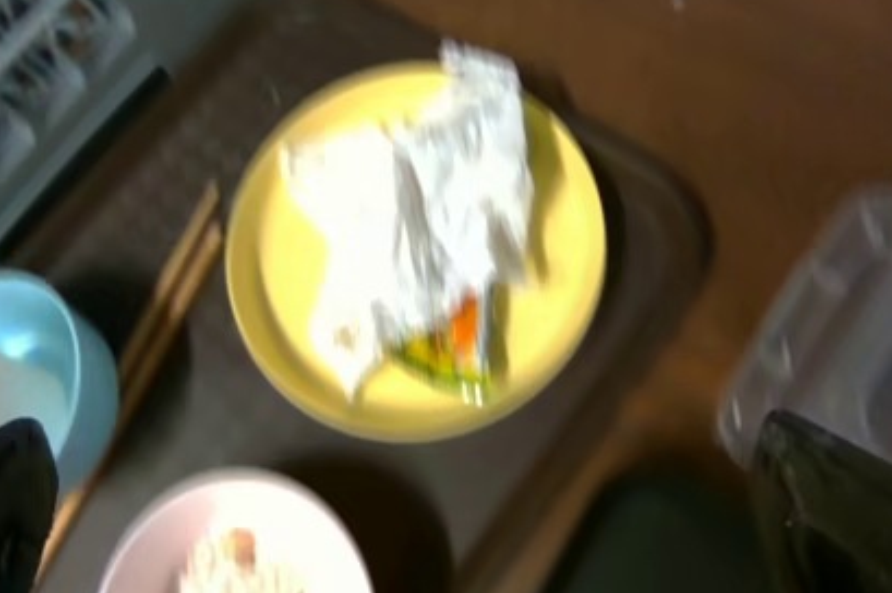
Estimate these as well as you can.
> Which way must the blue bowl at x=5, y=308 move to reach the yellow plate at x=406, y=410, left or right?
right
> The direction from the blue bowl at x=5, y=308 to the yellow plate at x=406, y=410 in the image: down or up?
down
